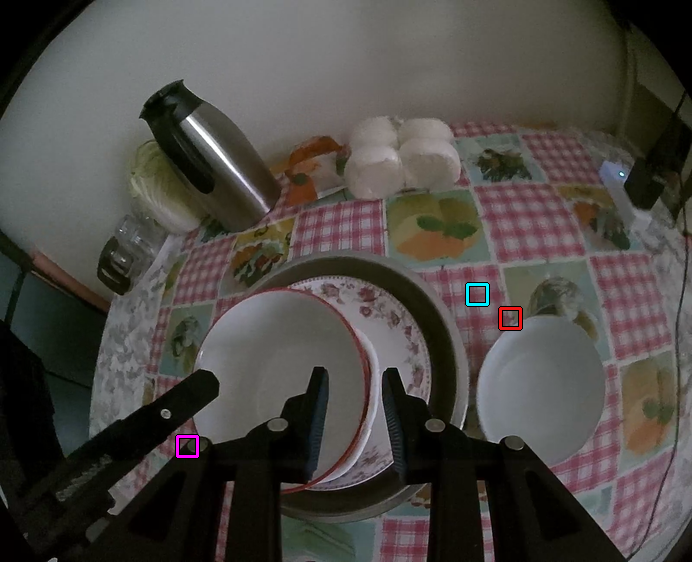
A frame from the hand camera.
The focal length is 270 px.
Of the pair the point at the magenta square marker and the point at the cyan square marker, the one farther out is the point at the cyan square marker.
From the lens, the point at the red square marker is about twenty-two centimetres away.
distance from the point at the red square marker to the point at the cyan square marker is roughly four centimetres
